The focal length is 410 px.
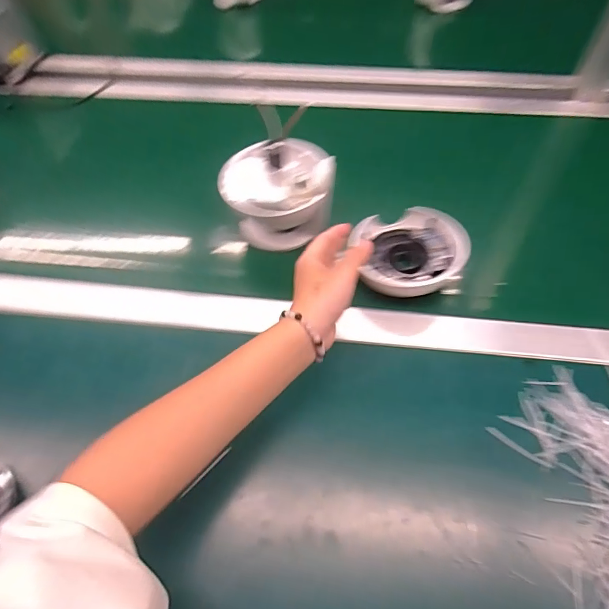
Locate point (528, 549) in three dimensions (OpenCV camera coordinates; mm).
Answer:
(173, 189, 319)

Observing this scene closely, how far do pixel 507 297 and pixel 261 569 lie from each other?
2.960 ft

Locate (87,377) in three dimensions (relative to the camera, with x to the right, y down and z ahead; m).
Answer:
(-0.218, 0.073, 0.415)

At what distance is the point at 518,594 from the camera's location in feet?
0.996

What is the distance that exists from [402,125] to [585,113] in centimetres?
33.0

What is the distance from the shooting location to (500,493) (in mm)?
338

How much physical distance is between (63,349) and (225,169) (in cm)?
26.0

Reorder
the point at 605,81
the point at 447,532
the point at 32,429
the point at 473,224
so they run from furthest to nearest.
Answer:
1. the point at 473,224
2. the point at 605,81
3. the point at 32,429
4. the point at 447,532

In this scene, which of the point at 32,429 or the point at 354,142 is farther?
the point at 354,142

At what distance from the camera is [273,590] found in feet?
1.002

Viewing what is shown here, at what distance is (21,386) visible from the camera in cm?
40.4

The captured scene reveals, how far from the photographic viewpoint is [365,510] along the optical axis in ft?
1.103

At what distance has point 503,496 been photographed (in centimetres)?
33.7

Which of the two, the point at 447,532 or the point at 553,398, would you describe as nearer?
the point at 447,532

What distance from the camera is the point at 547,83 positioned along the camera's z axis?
27.75 inches

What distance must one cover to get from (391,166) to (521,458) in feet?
2.453

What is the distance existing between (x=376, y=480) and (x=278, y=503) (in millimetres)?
85

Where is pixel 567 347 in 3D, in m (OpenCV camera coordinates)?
(0.277, 0.045, 0.435)

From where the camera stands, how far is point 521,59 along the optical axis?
0.946 meters

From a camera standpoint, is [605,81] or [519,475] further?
[605,81]

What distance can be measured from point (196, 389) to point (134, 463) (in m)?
0.061

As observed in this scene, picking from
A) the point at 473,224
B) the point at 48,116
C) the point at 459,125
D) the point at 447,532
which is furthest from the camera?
the point at 473,224

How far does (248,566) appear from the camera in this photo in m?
0.311
